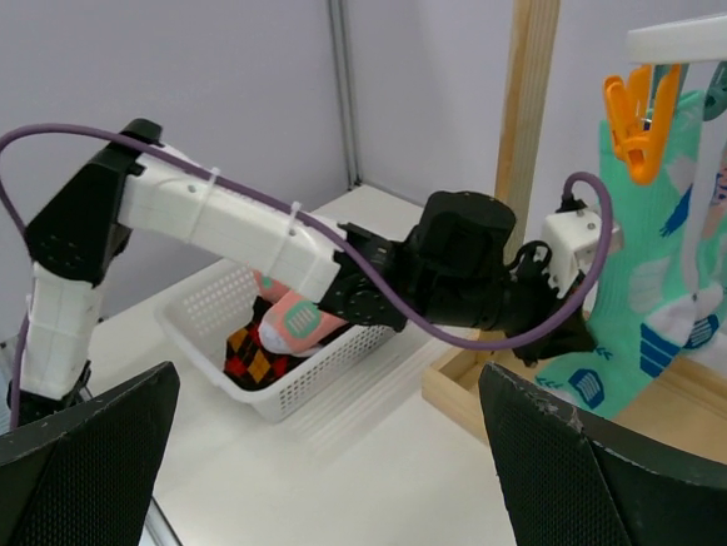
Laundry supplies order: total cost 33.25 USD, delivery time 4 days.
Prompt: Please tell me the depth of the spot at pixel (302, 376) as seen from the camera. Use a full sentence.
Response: The distance from the camera to the spot at pixel (302, 376) is 58.9 cm.

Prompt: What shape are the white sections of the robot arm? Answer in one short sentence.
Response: They are long and straight, like tubes.

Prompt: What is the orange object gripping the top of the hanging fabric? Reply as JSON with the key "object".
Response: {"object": "clothespin"}

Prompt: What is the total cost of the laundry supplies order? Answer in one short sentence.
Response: The total cost is 33.25 USD.

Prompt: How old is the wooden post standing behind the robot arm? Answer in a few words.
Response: Can't tell from the photo.

